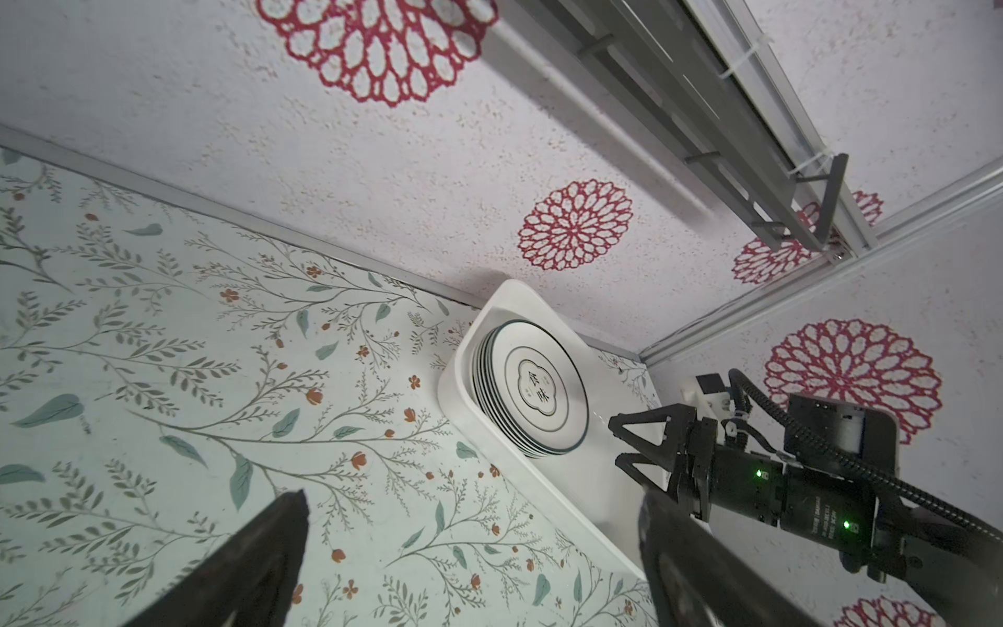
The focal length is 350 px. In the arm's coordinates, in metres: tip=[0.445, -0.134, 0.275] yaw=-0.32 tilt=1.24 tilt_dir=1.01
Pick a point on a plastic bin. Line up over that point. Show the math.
Plastic bin: at (455, 381)
Spot straight below the gripper: (278, 581)
Offset right in the image ≈ 0.109 m
Offset up in the image ≈ 0.163 m
Image right, in the arm's axes = (cos(yaw), sin(yaw)) = (cos(-0.32), sin(-0.32)) = (0.949, -0.315)
Image up, in the arm's axes = (-sin(yaw), cos(yaw)) = (0.315, 0.949)
Move = offset right * image right + offset up * image up = 0.109 * (0.949, -0.315) + 0.163 * (0.315, 0.949) = (0.155, 0.120) m
New position = tip + move = (0.445, -0.134) + (0.155, 0.120) = (0.600, -0.014) m
Length of the move = sqrt(0.155^2 + 0.120^2) = 0.196 m
Already lined up (within 0.02 m)? 0.196 >= 0.02, so no
